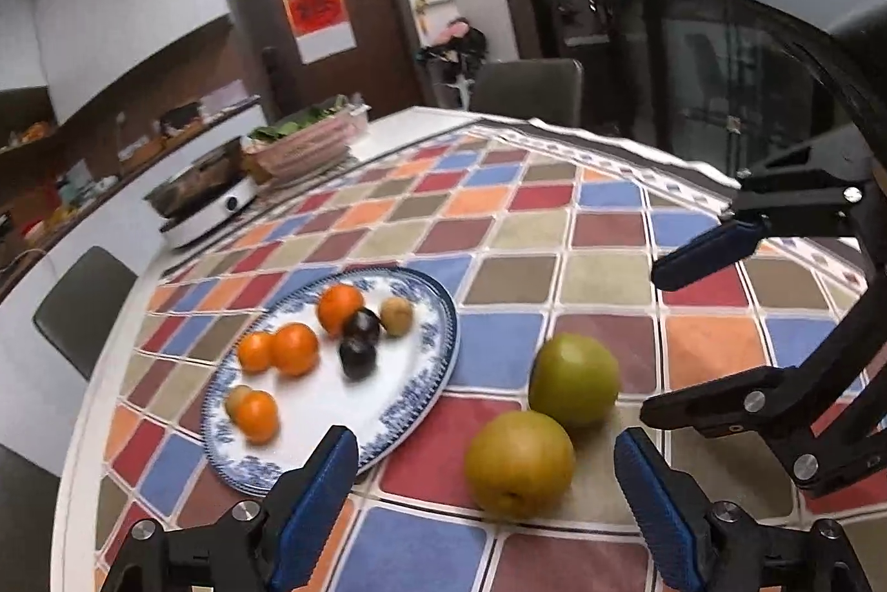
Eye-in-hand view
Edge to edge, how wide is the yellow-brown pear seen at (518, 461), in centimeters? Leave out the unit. 4.8
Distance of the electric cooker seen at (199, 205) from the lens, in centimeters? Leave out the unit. 62.1
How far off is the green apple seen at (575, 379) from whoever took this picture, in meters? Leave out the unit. 0.177
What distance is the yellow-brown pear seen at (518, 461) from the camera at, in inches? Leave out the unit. 5.9
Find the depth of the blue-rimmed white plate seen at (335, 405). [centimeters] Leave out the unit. 24.8
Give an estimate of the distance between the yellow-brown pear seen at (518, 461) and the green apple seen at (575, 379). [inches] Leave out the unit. 1.9
